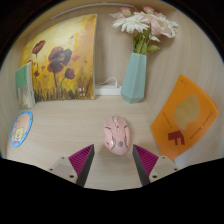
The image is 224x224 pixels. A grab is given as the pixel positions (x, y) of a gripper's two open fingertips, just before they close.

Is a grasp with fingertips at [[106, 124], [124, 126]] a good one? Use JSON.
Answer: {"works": false, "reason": "too_narrow"}

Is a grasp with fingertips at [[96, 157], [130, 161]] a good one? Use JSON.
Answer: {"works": false, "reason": "misses"}

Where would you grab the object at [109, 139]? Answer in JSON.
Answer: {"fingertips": [[100, 135], [131, 135]]}

